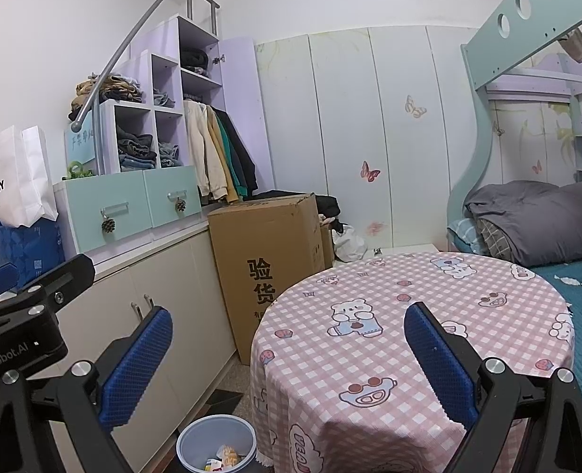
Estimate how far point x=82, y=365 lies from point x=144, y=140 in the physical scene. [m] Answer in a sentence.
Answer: The distance from point x=144, y=140 to point x=82, y=365 is 1.244 m.
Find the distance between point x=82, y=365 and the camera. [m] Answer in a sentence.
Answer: Point x=82, y=365 sits 0.065 m from the camera.
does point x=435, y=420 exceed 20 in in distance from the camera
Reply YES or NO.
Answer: NO
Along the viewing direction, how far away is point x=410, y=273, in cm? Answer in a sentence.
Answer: The camera is separated from point x=410, y=273 by 60.5 cm.
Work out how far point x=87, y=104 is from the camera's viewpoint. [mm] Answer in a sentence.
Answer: Looking through the camera, point x=87, y=104 is about 770 mm away.
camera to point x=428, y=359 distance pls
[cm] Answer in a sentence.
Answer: Point x=428, y=359 is at a depth of 8.8 cm.
